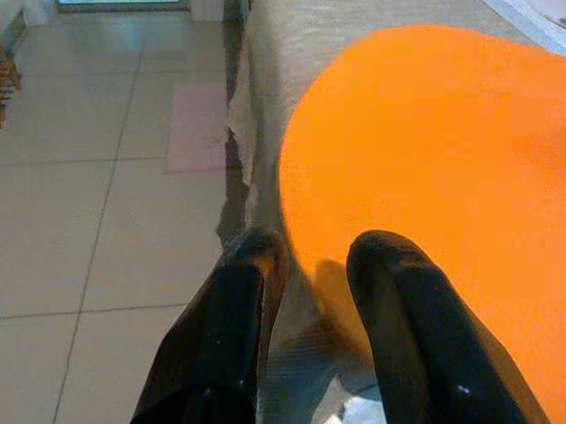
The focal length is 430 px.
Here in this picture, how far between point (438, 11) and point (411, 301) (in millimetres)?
333

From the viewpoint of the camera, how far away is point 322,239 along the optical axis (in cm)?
14.2

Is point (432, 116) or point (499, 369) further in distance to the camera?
point (432, 116)

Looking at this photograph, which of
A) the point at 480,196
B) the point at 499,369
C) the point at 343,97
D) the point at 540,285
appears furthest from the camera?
the point at 343,97

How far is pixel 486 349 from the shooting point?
6.2cm

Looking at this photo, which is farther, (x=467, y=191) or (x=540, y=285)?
(x=467, y=191)

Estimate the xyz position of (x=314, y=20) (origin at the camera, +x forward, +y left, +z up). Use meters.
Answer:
(0.304, -0.023, 0.140)

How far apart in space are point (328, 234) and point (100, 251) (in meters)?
0.963

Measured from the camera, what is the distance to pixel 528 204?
0.540 feet

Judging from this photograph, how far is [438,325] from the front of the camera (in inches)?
2.48

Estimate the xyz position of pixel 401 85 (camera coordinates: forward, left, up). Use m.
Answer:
(0.222, -0.063, 0.067)

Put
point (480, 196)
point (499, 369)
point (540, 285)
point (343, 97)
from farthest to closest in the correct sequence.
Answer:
point (343, 97) → point (480, 196) → point (540, 285) → point (499, 369)

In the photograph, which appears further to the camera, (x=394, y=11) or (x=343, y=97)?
(x=394, y=11)

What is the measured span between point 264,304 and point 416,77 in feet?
0.635

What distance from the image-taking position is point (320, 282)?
5.12 inches

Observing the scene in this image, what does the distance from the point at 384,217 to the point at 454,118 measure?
0.085m

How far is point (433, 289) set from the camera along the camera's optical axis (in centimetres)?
6.9

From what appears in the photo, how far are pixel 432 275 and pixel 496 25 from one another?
325 mm

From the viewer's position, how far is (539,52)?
0.787ft

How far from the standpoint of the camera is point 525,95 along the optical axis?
0.223m

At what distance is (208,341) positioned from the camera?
0.061m

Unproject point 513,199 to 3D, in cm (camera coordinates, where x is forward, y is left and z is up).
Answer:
(16.7, -9.3, 0.5)

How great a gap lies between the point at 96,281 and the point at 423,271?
3.238 ft
